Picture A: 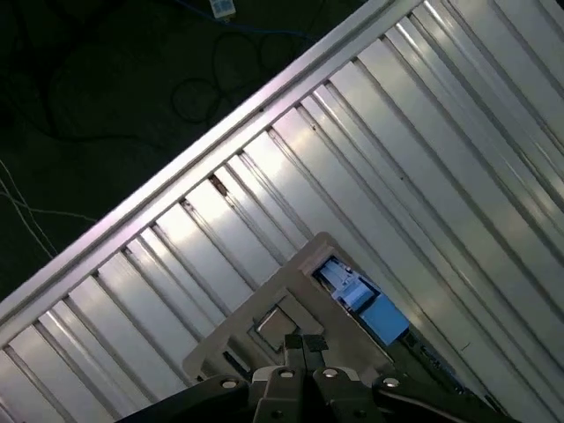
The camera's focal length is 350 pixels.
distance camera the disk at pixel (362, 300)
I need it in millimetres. around 210 mm
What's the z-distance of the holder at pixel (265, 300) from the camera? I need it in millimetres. around 364 mm
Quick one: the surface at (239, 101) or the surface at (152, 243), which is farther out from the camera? the surface at (239, 101)
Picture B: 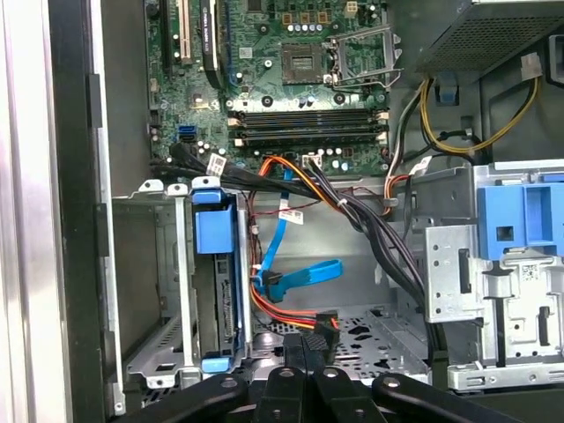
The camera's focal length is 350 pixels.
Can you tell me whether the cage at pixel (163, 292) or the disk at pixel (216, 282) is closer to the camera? the disk
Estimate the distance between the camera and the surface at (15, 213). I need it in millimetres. around 370 mm
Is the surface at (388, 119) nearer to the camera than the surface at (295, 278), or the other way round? the surface at (295, 278)
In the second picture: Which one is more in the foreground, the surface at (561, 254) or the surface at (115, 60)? the surface at (561, 254)
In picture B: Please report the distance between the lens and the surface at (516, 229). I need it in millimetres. around 212 mm
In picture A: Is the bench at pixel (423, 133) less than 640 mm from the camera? yes
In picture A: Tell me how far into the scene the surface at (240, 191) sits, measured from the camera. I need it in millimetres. around 372 mm
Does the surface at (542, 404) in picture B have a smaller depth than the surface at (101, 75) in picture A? yes
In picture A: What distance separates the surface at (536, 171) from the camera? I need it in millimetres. around 386 mm
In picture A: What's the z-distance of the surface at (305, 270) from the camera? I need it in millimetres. around 338 mm
